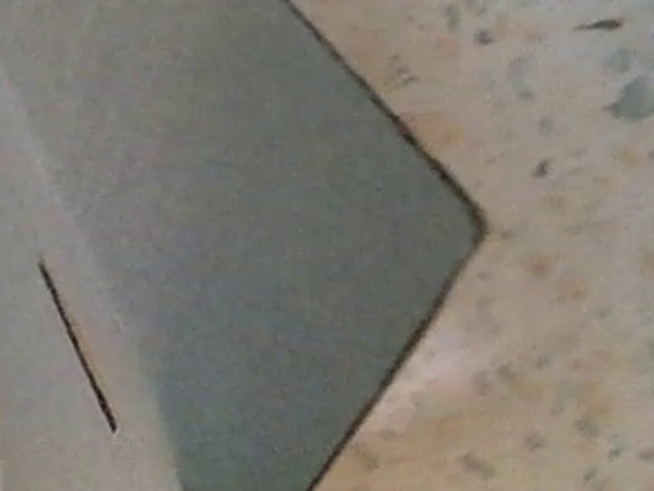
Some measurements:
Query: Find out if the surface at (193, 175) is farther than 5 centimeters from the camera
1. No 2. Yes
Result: 2.
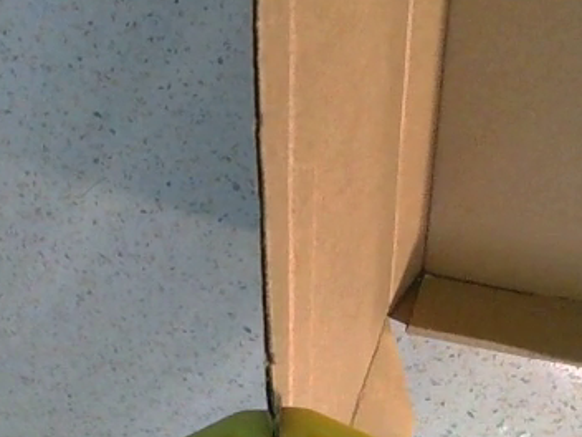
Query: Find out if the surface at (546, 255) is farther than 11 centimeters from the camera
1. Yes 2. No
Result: 1.
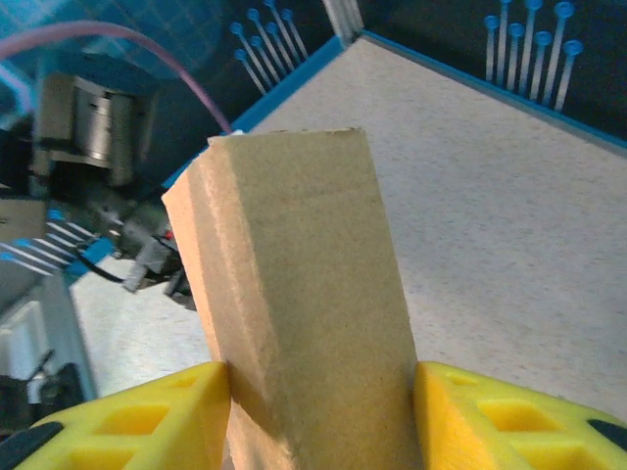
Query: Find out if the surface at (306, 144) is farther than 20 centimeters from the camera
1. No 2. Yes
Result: 1.
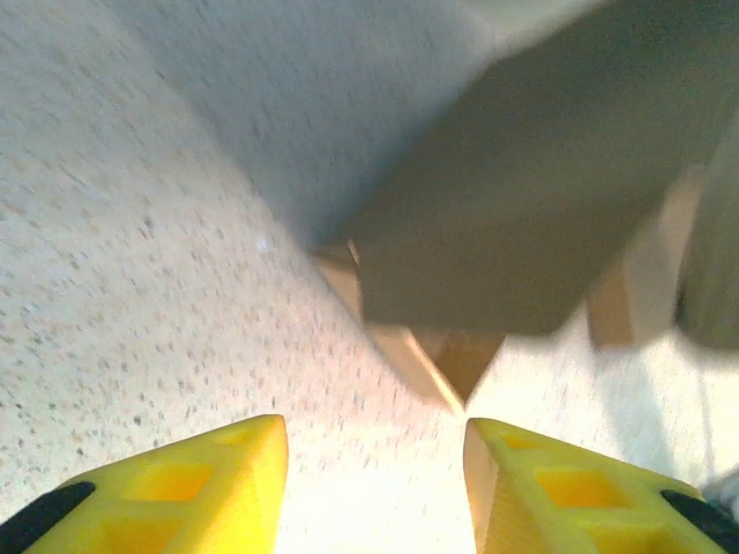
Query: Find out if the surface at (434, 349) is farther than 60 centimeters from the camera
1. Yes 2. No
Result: 2.
